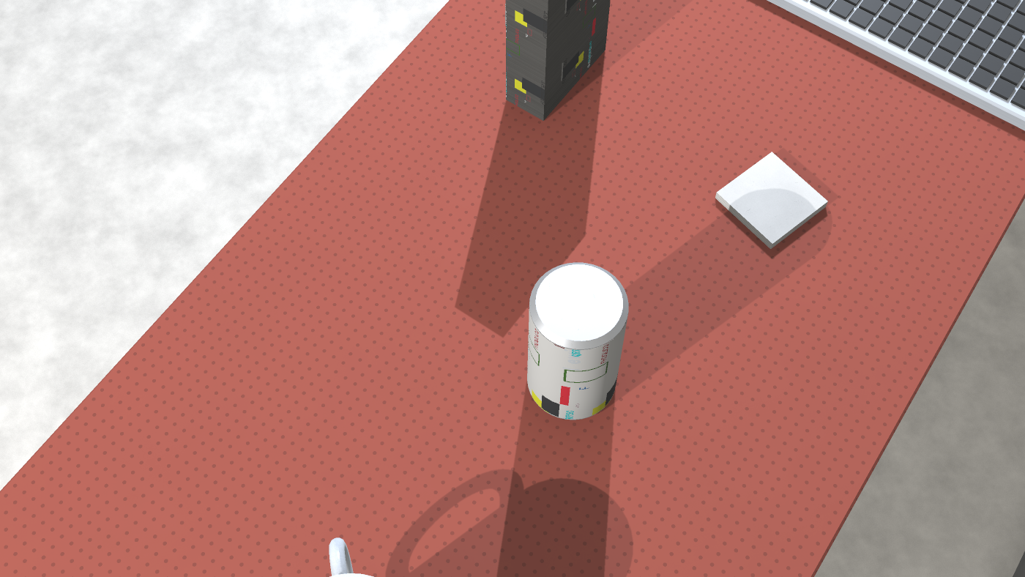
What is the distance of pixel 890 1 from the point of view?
1100 millimetres

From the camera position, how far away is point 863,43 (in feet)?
3.568

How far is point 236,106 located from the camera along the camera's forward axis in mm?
1892

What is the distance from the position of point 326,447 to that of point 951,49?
0.624m

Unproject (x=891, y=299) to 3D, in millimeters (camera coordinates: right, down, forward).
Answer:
(293, 8, 972)

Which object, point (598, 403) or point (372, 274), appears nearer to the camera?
point (598, 403)

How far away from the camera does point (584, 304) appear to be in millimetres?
829

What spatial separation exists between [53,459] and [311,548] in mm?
202

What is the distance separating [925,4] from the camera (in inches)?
43.24

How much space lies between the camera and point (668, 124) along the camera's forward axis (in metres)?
1.054

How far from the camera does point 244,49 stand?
6.388 feet

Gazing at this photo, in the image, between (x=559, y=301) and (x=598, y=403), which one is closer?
(x=559, y=301)

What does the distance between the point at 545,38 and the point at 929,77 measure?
1.136ft

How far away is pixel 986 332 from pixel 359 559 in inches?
44.50

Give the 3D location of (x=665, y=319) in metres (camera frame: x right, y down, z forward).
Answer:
(0.118, 0.024, 0.962)

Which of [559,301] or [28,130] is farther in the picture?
[28,130]

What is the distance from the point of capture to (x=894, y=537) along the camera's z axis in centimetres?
156.2
